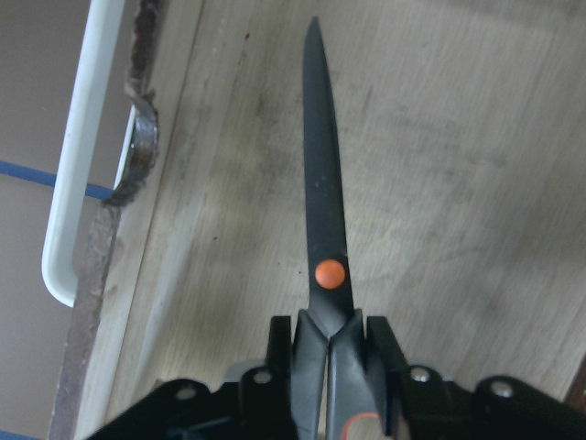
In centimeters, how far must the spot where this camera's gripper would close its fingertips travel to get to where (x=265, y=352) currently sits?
6.5

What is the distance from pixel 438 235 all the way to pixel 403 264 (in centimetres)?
2.1

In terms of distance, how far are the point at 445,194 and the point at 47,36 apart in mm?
305

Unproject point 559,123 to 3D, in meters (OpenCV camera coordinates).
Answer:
(0.116, -0.042, 0.187)

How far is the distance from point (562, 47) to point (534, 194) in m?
0.064

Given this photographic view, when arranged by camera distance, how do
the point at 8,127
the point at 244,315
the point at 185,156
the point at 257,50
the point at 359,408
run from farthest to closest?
the point at 8,127, the point at 244,315, the point at 257,50, the point at 185,156, the point at 359,408

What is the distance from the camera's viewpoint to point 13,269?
340mm

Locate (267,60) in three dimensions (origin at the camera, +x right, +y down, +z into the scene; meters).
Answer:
(-0.013, -0.073, 0.195)

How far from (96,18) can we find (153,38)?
52 millimetres

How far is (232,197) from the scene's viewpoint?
0.209 metres

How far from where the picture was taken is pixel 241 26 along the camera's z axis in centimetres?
18.4

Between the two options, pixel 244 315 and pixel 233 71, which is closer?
pixel 233 71

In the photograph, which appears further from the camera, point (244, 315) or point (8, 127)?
point (8, 127)

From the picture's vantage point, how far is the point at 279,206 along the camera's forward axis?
0.679ft

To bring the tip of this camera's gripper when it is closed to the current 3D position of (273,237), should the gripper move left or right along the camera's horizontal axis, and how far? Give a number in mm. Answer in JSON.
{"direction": "left", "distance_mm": 24}

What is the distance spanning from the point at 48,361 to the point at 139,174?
27.8cm

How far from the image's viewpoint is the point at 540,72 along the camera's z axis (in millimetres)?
183

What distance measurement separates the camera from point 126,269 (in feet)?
0.546

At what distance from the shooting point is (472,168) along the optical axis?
194mm

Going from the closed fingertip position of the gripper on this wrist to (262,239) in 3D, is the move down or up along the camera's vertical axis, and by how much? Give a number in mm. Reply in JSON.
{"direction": "up", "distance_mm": 48}

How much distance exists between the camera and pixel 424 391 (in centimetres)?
10.7

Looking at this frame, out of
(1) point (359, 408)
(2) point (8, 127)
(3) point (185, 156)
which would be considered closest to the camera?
(1) point (359, 408)

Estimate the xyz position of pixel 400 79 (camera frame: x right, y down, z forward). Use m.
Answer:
(0.046, -0.062, 0.189)

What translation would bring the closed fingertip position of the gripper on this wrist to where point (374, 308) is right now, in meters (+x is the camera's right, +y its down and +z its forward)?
(0.027, -0.014, 0.051)

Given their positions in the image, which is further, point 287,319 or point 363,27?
point 363,27

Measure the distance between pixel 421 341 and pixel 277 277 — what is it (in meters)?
0.079

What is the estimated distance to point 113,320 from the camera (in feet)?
0.555
